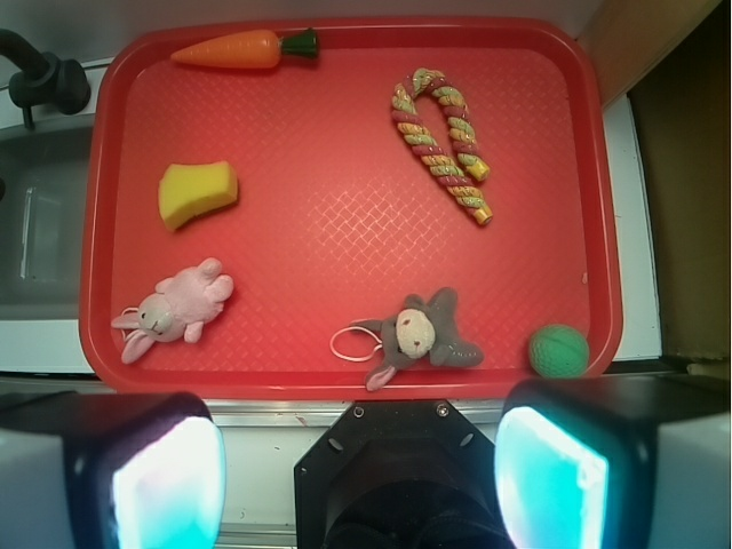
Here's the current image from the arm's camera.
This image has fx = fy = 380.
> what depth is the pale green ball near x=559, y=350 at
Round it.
~0.28 m
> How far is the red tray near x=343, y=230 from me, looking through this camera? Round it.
~0.32 m
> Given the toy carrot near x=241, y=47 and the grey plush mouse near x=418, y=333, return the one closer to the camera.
The grey plush mouse
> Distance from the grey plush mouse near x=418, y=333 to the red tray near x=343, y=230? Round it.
~0.11 m
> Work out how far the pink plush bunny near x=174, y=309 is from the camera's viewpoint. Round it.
~0.29 m
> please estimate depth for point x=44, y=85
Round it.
~0.31 m
